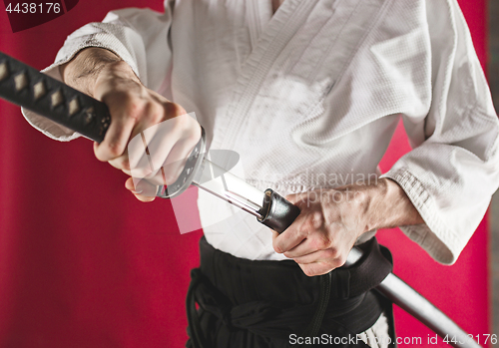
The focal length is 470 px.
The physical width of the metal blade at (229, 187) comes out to 3.5 centimetres.
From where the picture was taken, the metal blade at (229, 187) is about 63.8 centimetres away.
